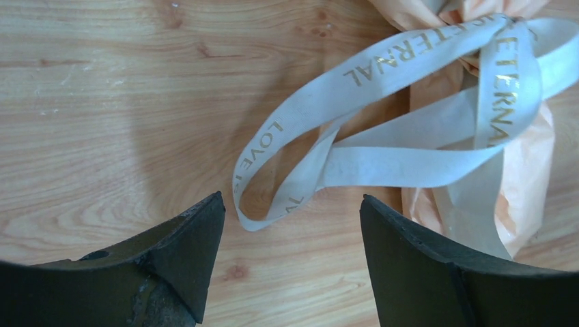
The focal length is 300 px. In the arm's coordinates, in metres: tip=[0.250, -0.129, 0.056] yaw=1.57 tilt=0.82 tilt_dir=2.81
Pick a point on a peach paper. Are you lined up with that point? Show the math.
Peach paper: pixel (411, 13)
Spot straight below the gripper: (268, 183)
Gap right in the picture ≈ 0.052 m
Gap up in the picture ≈ 0.091 m
Picture right, in the arm's axes = (cos(yaw), sin(yaw)) = (cos(1.57), sin(1.57)) = (0.001, 1.000)
Picture up, in the arm's axes = (-sin(yaw), cos(yaw)) = (-1.000, 0.001)
Move = gap right * picture right + gap up * picture up = 0.052 * (0.001, 1.000) + 0.091 * (-1.000, 0.001) = (-0.091, 0.052) m
New position = tip + move = (0.250, -0.129) + (-0.091, 0.052) = (0.159, -0.077) m
Length of the move = sqrt((-0.091)^2 + 0.052^2) = 0.105 m
Lined up (within 0.02 m)? 0.105 >= 0.02, so no
